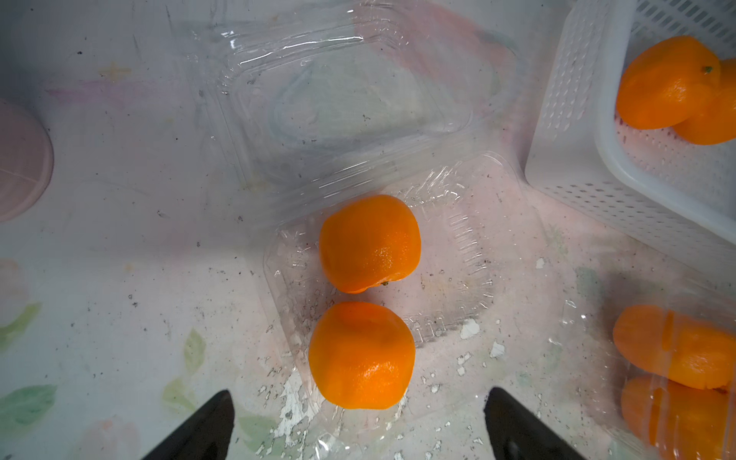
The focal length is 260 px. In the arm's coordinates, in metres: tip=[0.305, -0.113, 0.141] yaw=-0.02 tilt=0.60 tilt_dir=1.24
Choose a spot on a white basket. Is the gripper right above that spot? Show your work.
White basket: pixel (653, 184)
Spot straight below the gripper: (337, 341)
Gap right in the picture ≈ 0.192 m
Gap up in the picture ≈ 0.093 m
Picture right, in the arm's axes = (cos(yaw), sin(yaw)) = (cos(-0.02), sin(-0.02)) = (1.000, -0.020)
Picture up, in the arm's axes = (-sin(yaw), cos(yaw)) = (0.020, 1.000)
Move = gap right × picture right + gap up × picture up = 0.192 × (1.000, -0.020) + 0.093 × (0.020, 1.000) = (0.194, 0.089) m
Goal = tip + move = (0.305, -0.113) + (0.194, 0.089) = (0.499, -0.024) m
Length of the move = √(0.194² + 0.089²) = 0.213 m
Lined up (within 0.02 m)? 0.213 ≥ 0.02, so no
